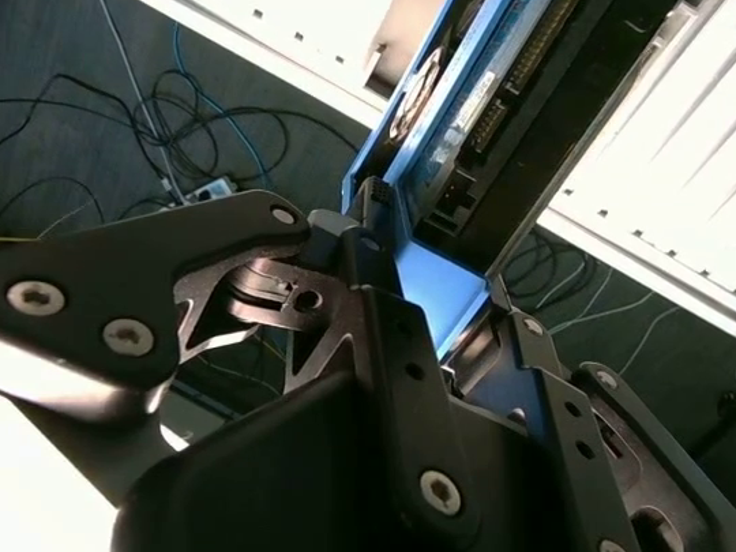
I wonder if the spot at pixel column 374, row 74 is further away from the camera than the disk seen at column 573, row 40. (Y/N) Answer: Y
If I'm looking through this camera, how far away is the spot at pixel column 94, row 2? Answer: 1255 millimetres
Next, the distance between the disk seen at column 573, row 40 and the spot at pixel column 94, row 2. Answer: 1460 millimetres
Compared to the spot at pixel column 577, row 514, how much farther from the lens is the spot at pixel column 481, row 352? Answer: 57 millimetres
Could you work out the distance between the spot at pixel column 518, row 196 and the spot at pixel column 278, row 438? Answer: 87 millimetres
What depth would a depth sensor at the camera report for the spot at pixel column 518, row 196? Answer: 131 millimetres
